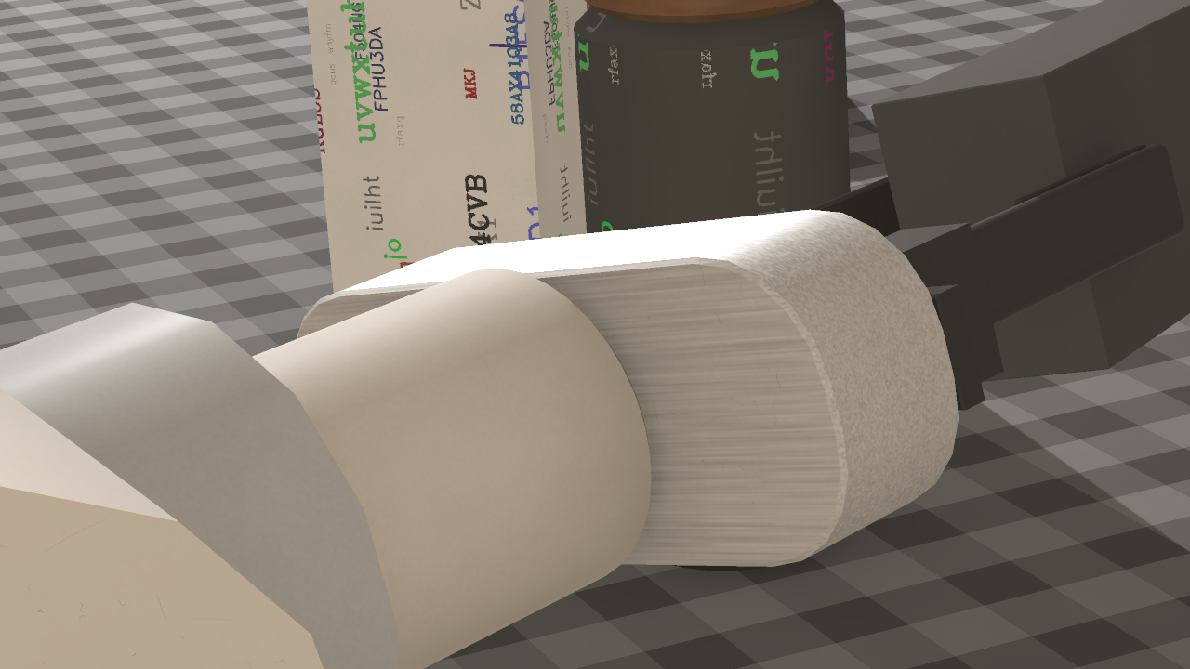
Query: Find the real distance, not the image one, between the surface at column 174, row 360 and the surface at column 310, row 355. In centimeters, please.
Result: 3.7 centimetres
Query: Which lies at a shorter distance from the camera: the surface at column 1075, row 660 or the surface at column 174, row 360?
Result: The surface at column 174, row 360
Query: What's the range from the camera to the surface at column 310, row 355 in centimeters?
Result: 43.8 centimetres
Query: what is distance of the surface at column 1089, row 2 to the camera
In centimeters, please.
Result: 120.0 centimetres
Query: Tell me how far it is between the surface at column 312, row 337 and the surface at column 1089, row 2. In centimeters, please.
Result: 80.6 centimetres
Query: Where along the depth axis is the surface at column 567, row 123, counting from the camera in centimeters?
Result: 71.6 centimetres
